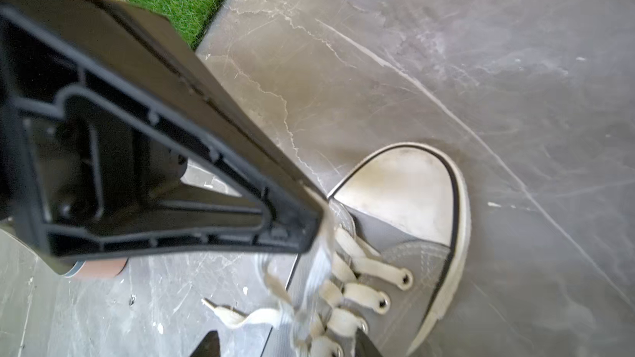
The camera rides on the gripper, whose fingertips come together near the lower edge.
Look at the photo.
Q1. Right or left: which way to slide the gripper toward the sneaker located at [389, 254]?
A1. right

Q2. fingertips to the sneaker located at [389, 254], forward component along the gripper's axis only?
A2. 4.8 cm

